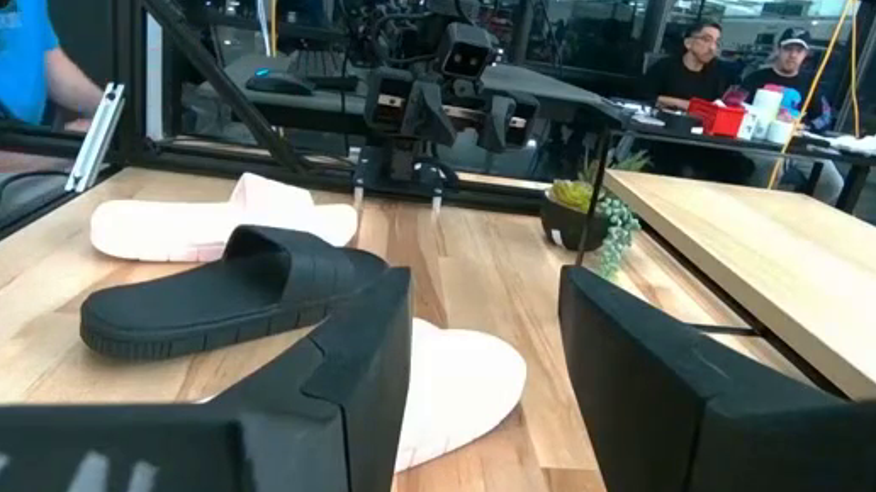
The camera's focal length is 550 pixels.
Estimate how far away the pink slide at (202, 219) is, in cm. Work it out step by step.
True span ≈ 24.5 cm
Edge pixels: (90, 233), (341, 203)
Span in the image = √((341 − 90)² + (233 − 203)²) = 253 px
Distance from the camera = focal length × true span ÷ span in the image = 550 × 24.5 ÷ 253 = 53.3 cm
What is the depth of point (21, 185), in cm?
60.0
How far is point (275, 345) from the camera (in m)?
0.404
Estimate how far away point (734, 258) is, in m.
0.309
